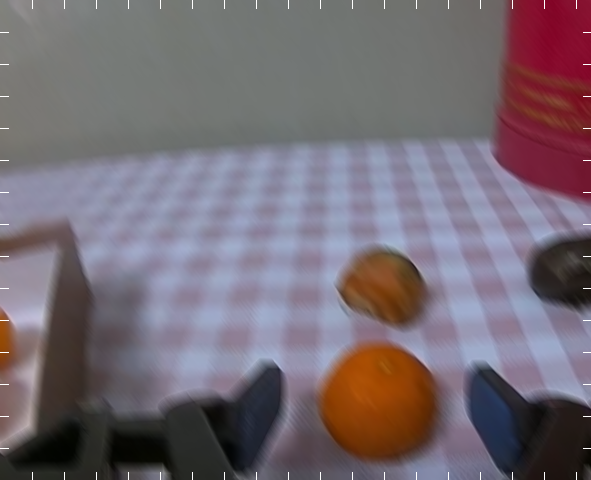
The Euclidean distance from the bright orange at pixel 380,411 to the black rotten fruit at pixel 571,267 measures 11.5cm.
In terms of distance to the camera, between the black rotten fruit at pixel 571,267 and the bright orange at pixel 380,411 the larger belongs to the black rotten fruit.
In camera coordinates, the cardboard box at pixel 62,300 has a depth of 19.2cm.
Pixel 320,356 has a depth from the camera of 20.4cm.
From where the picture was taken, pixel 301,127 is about 44.4cm away.
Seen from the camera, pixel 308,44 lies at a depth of 40.7cm.
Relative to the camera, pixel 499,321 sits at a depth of 20.9cm.
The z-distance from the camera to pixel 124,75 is 43.3cm.
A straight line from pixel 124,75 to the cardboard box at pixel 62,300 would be 30.3cm long.
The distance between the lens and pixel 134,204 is 34.8cm.
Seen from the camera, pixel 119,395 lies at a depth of 19.4cm.
